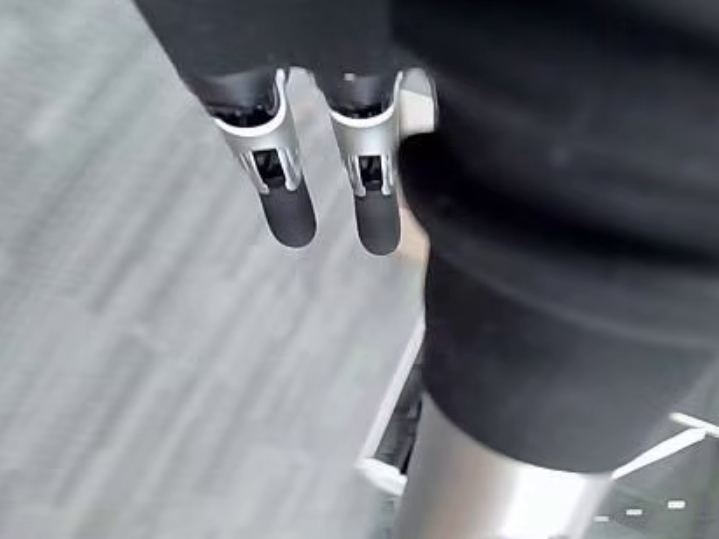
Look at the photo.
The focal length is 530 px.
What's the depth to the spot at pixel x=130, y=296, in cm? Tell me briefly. The range from the camera to the spot at pixel x=130, y=296 is 113.5 centimetres.
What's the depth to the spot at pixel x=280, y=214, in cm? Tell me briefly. The range from the camera to the spot at pixel x=280, y=214 is 18.5 centimetres.
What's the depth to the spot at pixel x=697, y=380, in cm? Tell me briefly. The range from the camera to the spot at pixel x=697, y=380 is 6.2 centimetres.
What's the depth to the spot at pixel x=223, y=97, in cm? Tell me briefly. The range from the camera to the spot at pixel x=223, y=97 is 11.9 centimetres.
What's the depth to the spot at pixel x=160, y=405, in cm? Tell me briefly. The range from the camera to the spot at pixel x=160, y=405 is 131.5 centimetres.
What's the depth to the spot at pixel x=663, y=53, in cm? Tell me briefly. The range from the camera to the spot at pixel x=663, y=53 is 4.3 centimetres.
